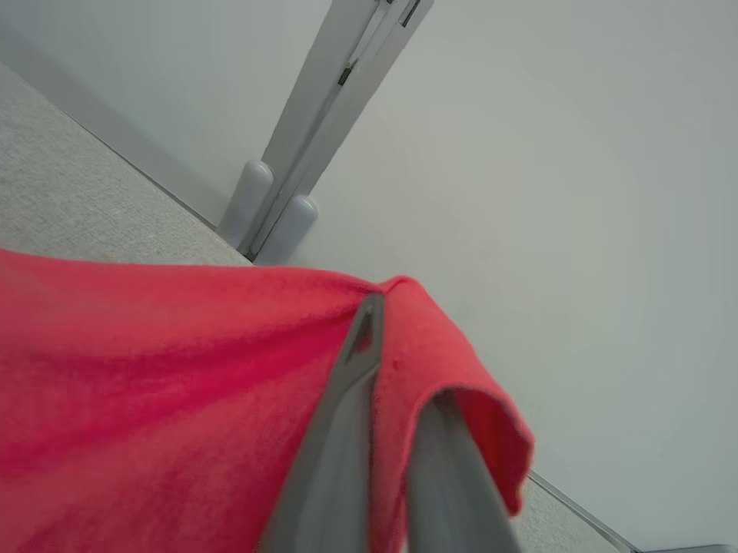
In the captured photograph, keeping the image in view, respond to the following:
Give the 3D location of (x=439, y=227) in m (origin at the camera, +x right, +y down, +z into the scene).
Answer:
(0.086, -0.058, 0.461)

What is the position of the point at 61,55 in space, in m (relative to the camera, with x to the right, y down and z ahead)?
(-0.408, -0.293, 0.489)

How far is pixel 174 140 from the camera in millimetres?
511

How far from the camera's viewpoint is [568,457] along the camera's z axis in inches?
24.57

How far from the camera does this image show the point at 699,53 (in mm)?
295

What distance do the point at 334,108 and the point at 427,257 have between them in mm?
209

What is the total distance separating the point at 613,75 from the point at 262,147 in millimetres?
379

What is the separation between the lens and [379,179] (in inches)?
17.73

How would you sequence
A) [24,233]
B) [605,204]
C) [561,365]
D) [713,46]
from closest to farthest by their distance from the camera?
[24,233] < [713,46] < [605,204] < [561,365]

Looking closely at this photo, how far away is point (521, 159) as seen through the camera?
1.270 feet

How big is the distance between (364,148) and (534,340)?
33.5cm

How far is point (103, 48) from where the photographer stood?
46.3cm

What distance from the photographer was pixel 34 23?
47.2 cm

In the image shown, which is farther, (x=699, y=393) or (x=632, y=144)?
(x=699, y=393)

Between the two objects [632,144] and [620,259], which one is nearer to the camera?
[632,144]

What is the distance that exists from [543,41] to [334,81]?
205 mm

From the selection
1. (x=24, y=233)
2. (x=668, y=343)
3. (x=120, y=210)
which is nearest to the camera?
(x=24, y=233)

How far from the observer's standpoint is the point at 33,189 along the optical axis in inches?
7.53

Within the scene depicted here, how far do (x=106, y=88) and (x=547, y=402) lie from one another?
0.761 meters

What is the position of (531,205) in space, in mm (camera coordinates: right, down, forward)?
(177, -77, 410)

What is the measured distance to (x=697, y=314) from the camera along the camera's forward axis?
16.48 inches

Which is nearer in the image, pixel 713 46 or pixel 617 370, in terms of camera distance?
pixel 713 46

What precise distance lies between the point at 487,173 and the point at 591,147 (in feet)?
0.326
